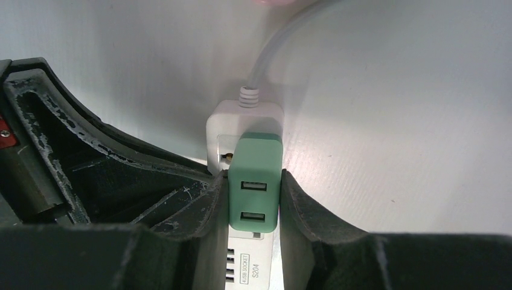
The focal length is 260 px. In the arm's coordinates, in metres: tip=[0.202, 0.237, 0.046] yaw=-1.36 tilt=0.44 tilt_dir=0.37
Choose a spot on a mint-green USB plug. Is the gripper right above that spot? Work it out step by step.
Mint-green USB plug: pixel (256, 162)
Going straight down, the gripper lands at: (255, 174)
Error right in the picture ≈ 0.002 m
Error up in the picture ≈ 0.017 m
Picture right, in the arm's axes = (cos(yaw), sin(yaw)) = (cos(-1.36), sin(-1.36)) = (0.209, -0.978)
Picture up, in the arm's axes = (-sin(yaw), cos(yaw)) = (0.978, 0.209)
Move = error right × picture right + error up × picture up = 0.002 × (0.209, -0.978) + 0.017 × (0.978, 0.209) = (0.017, 0.002) m
Goal = tip + move = (0.202, 0.237) + (0.017, 0.002) = (0.219, 0.239) m
Length of the move = √(0.017² + 0.002²) = 0.017 m
Lined up (within 0.02 m)? 0.017 < 0.02, so yes
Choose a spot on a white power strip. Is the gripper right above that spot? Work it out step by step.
White power strip: pixel (249, 244)
Going straight down, the gripper lands at: (255, 174)
Error right in the picture ≈ -0.005 m
Error up in the picture ≈ -0.056 m
Picture right, in the arm's axes = (cos(yaw), sin(yaw)) = (cos(-1.36), sin(-1.36)) = (0.209, -0.978)
Picture up, in the arm's axes = (-sin(yaw), cos(yaw)) = (0.978, 0.209)
Move = error right × picture right + error up × picture up = -0.005 × (0.209, -0.978) + (-0.056) × (0.978, 0.209) = (-0.056, -0.007) m
Goal = tip + move = (0.202, 0.237) + (-0.056, -0.007) = (0.146, 0.230) m
Length of the move = √((-0.056)² + (-0.007)²) = 0.056 m
Lined up (within 0.02 m)? 0.056 ≥ 0.02, so no
